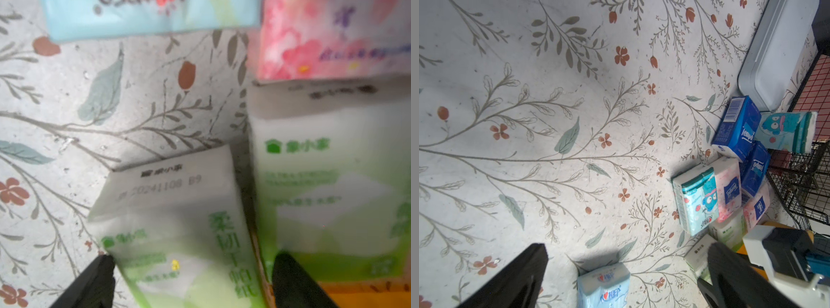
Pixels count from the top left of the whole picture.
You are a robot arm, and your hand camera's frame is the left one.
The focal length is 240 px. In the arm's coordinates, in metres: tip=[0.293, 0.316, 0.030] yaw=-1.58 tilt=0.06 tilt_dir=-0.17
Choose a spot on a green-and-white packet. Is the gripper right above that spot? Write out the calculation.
Green-and-white packet: at (183, 255)
Going straight down, the gripper lands at: (198, 267)
Offset right in the image ≈ -0.005 m
Offset up in the image ≈ 0.012 m
Image right, in the arm's axes = (cos(yaw), sin(yaw)) = (cos(-1.58), sin(-1.58)) = (-0.009, -1.000)
Image up, in the arm's axes = (-sin(yaw), cos(yaw)) = (1.000, -0.009)
Move = offset right · image right + offset up · image up = -0.005 · (-0.009, -1.000) + 0.012 · (1.000, -0.009) = (0.012, 0.005) m
Goal = tip + move = (0.293, 0.316) + (0.012, 0.005) = (0.305, 0.321) m
Length of the move = √(0.012² + 0.005²) = 0.013 m
Lined up (within 0.02 m)? 0.013 < 0.02, so yes
